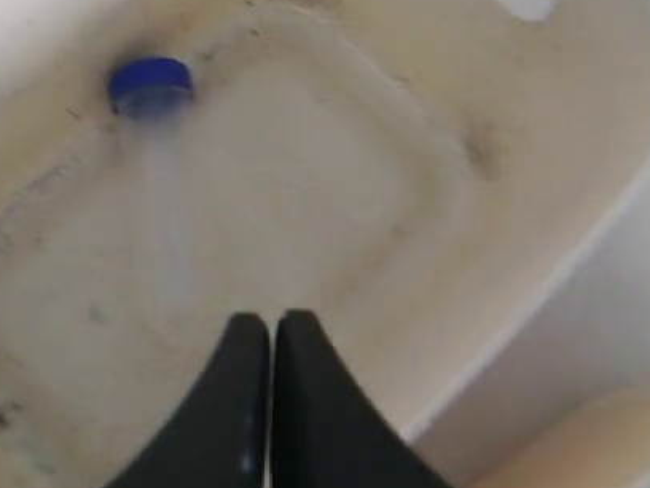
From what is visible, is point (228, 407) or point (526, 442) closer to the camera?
point (228, 407)

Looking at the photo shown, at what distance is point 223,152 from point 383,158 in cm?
6.8

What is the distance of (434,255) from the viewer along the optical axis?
32.7 centimetres

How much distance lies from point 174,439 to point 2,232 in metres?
0.271

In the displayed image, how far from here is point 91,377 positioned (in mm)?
316

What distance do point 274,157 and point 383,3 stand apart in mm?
78

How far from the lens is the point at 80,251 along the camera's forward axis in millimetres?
325

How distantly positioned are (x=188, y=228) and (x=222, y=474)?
10.09 inches

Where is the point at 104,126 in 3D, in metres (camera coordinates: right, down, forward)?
(-0.096, -0.051, 0.335)

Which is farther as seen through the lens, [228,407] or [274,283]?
[274,283]

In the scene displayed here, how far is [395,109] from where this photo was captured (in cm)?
33.8

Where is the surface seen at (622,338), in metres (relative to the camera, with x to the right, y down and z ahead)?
(0.115, 0.036, 0.321)

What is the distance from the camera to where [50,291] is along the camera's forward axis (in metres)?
0.321

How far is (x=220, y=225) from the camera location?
0.328 m

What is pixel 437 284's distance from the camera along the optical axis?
1.065 ft

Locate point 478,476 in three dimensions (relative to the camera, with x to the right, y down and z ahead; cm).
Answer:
(5.7, 8.6, 31.0)

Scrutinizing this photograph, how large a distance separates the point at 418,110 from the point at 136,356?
15.6cm

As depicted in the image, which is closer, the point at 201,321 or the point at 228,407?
the point at 228,407

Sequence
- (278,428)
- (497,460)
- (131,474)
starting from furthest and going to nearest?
1. (497,460)
2. (278,428)
3. (131,474)

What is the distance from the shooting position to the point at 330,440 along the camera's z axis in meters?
0.085

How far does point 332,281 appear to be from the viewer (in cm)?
32.6

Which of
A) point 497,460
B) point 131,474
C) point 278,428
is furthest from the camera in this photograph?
point 497,460

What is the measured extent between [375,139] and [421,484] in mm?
267
